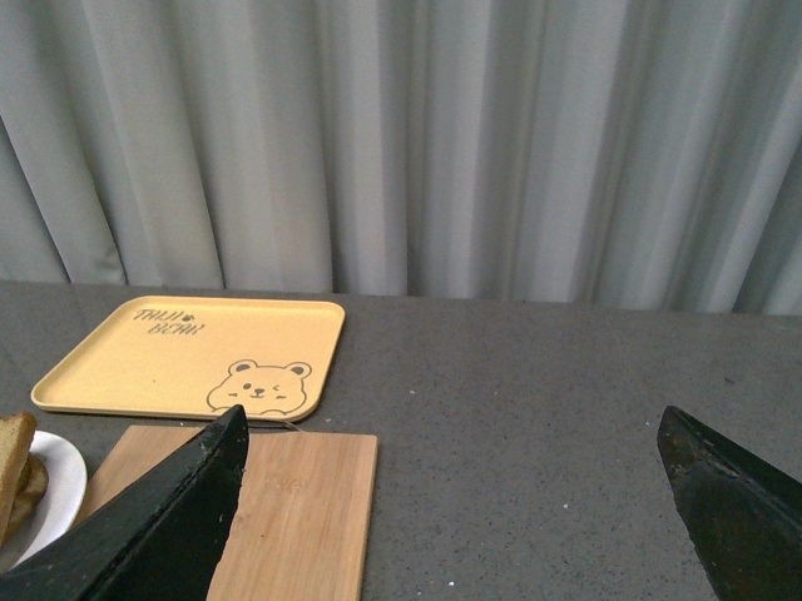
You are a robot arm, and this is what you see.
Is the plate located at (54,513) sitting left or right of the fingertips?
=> Left
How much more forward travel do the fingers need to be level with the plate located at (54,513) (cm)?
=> 18.0 centimeters
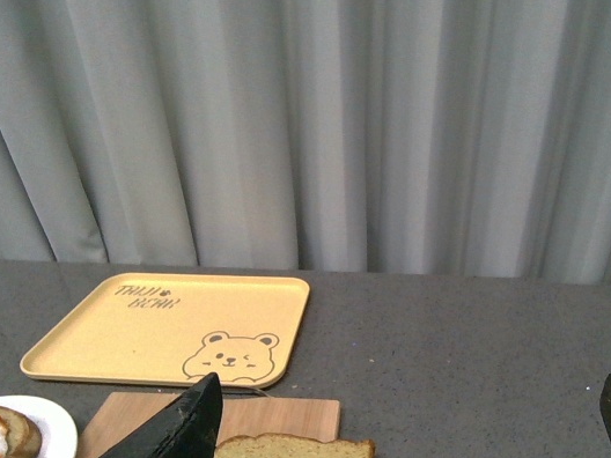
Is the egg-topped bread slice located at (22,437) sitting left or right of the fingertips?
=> Left
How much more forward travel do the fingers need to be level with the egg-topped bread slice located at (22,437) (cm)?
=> 20.4 centimeters
